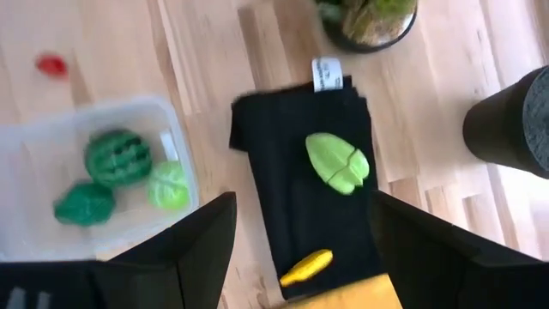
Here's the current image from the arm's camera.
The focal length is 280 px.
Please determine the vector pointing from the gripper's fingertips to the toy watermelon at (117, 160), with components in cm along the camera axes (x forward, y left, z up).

(14.6, 16.1, 1.4)

